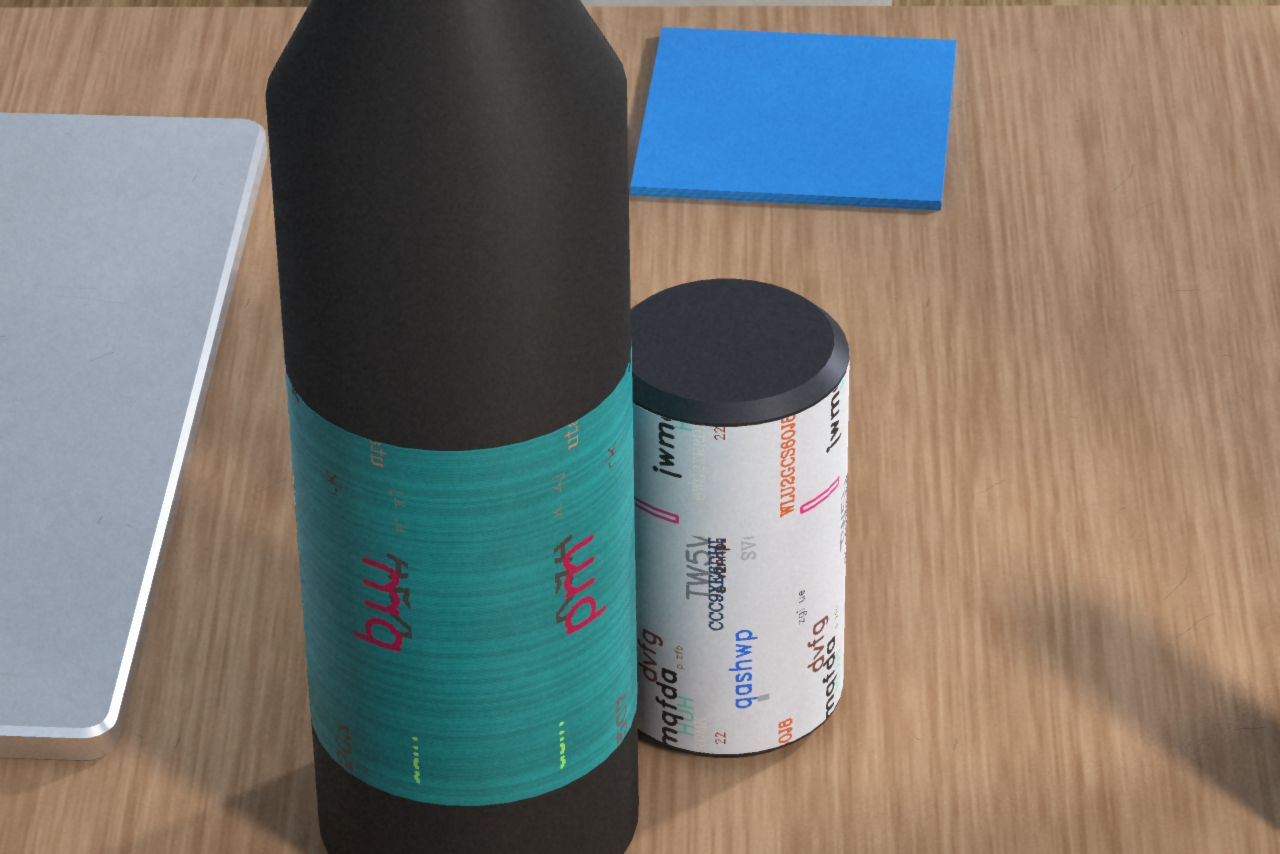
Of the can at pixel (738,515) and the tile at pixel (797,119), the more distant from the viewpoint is the tile.
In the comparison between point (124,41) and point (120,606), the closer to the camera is point (120,606).
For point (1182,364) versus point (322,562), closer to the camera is point (322,562).
